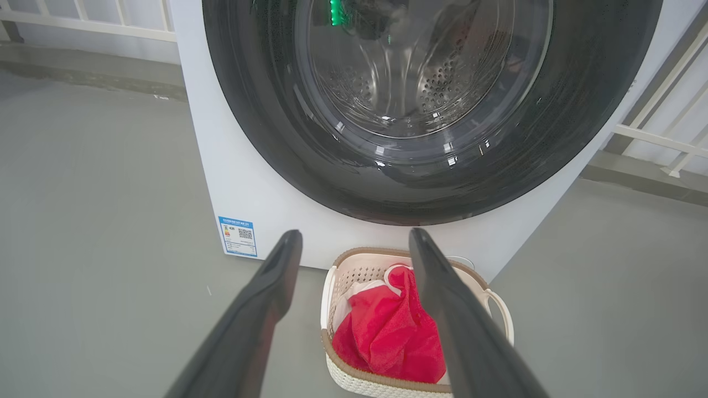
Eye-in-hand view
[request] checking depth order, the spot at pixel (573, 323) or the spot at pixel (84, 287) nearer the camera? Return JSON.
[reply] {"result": "spot at pixel (84, 287)"}
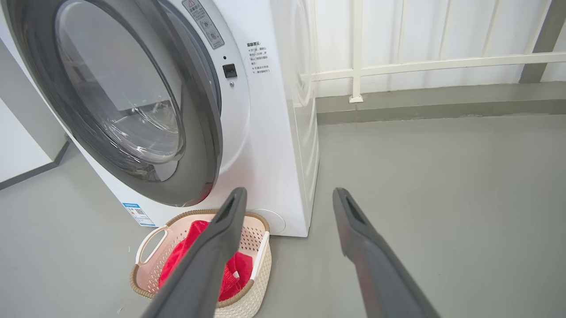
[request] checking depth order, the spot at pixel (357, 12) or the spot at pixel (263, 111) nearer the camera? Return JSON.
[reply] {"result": "spot at pixel (263, 111)"}
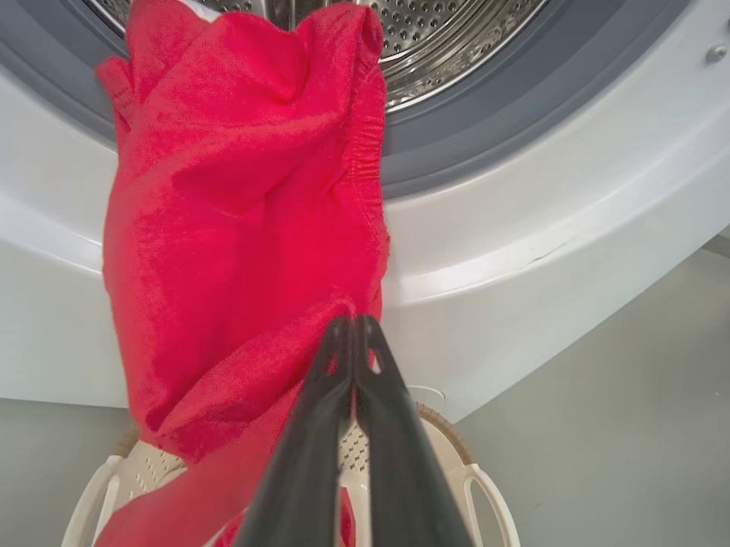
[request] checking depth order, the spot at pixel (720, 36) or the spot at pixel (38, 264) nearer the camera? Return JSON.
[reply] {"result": "spot at pixel (720, 36)"}
